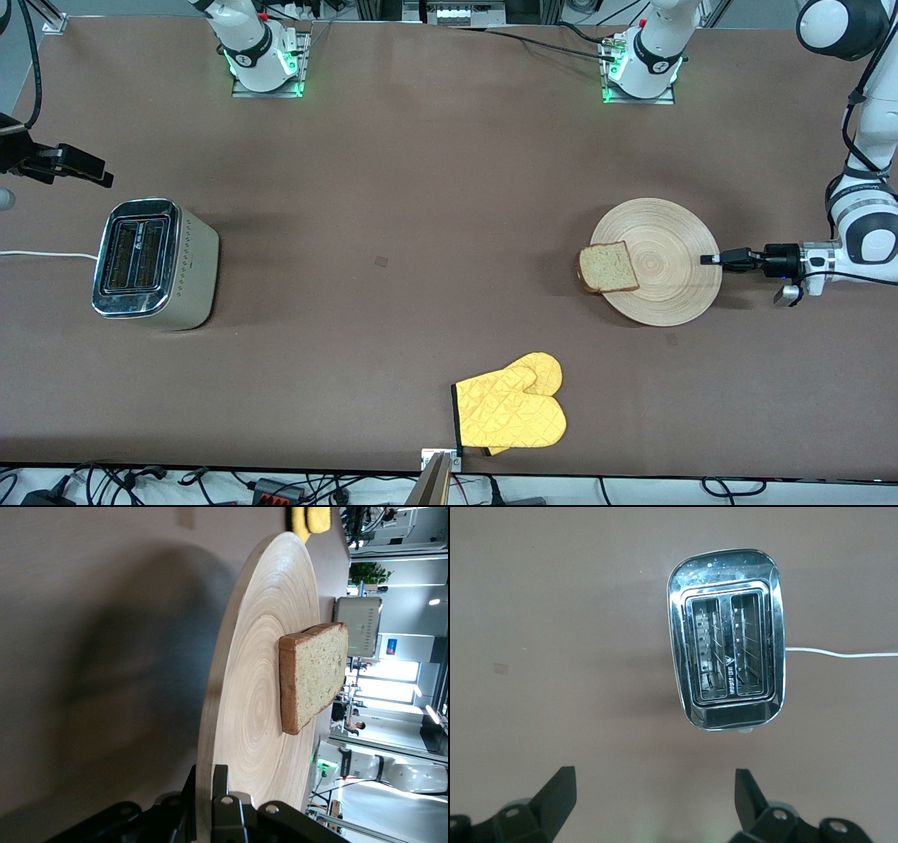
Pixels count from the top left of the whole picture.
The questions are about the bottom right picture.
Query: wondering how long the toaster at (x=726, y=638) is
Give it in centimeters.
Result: About 24.8 centimeters.
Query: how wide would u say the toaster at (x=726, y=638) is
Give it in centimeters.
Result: About 15.3 centimeters.
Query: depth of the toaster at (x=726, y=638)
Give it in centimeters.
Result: About 37.2 centimeters.
